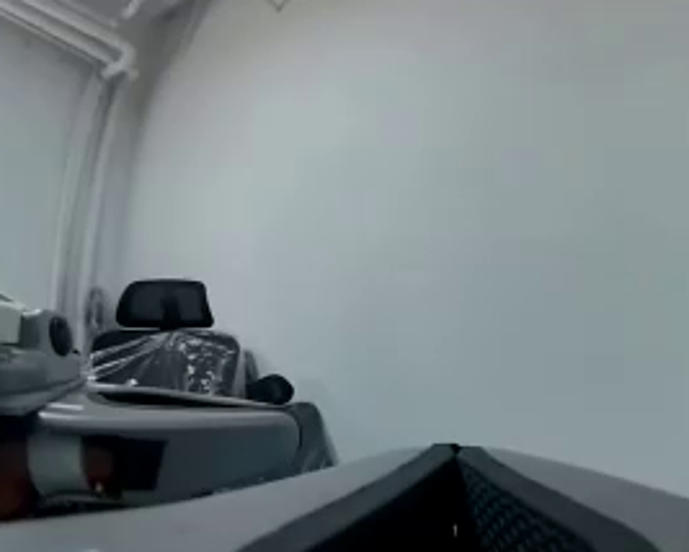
How far is the spot at (313, 161) from where the picture was taken?
=> 176 cm
Distance of the spot at (496, 21) relative to the spot at (499, 359)?
=> 133 cm
Tell me how far into the scene the spot at (682, 217) sits, measured from the camera.
=> 87 cm
what is distance of the spot at (401, 424) to the camera
=> 140 cm
Check whether the distance from the camera to the spot at (372, 34) is below 300 cm. (yes/no)
=> Yes
Pick the nearer of the spot at (249, 114) and the spot at (496, 21).
=> The spot at (496, 21)
